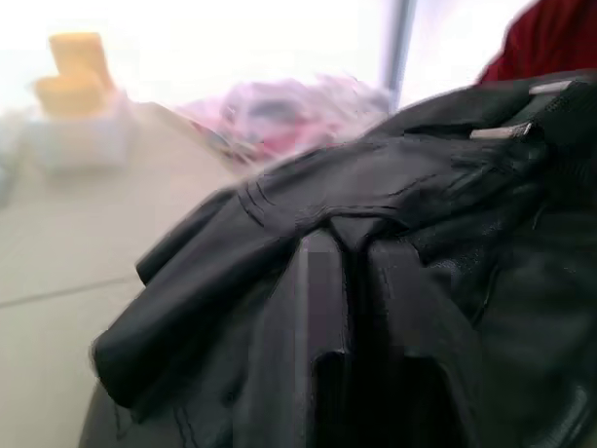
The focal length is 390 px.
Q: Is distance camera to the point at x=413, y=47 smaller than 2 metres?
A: yep
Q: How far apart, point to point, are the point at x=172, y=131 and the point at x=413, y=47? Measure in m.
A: approx 0.631 metres
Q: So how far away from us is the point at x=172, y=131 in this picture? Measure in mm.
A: About 498 millimetres.
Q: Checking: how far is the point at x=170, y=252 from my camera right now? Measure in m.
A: 0.141 metres from the camera.
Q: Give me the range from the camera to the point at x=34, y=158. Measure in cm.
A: It's about 35.9 centimetres away.
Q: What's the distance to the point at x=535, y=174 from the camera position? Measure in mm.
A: It's 125 millimetres away.
